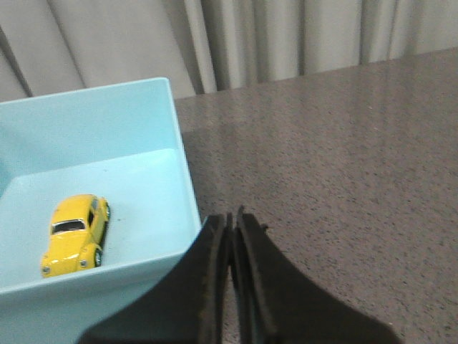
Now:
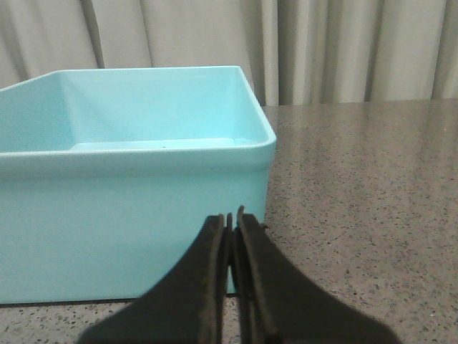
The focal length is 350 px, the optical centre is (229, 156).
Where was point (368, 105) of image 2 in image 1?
[301, 81]
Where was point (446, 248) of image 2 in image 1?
[365, 260]
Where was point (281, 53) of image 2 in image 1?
[211, 38]
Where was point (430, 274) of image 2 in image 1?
[352, 292]
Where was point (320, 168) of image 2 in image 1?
[259, 177]
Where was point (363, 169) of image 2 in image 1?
[298, 172]
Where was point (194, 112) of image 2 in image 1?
[131, 131]
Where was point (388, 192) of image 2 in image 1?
[318, 199]
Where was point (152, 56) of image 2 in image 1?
[76, 60]
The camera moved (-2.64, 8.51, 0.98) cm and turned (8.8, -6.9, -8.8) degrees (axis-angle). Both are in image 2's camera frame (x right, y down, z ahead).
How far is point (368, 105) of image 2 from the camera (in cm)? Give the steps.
Match in image 1: (301, 81)
Lens distortion: small
With the camera's turn undone = (301, 81) rotated by (-8.8, 6.9, 8.8) degrees = (351, 149)
Shift in y = 149 − 105 = 44 px
Pixels from centre = 149 − 156 = -7 px
Depth = (focal length × move down − pixels from centre × move ahead) ÷ shift = (350 × 8.51 − (-7) × 0.98) ÷ 44 = (2978.5 − (-6.86)) ÷ 44 = 2985.36 ÷ 44 = 67.8 cm
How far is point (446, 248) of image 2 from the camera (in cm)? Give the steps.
Match in image 1: (365, 260)
Lens distortion: small
With the camera's turn undone = (365, 260) rotated by (-8.8, 6.9, 8.8) degrees = (403, 356)
Shift in y = 356 − 248 = 108 px
Pixels from centre = 356 − 156 = 200 px
Depth = (focal length × move down − pixels from centre × move ahead) ÷ shift = (350 × 8.51 − 200 × 0.98) ÷ 108 = (2978.5 − 196) ÷ 108 = 2782.5 ÷ 108 = 25.8 cm
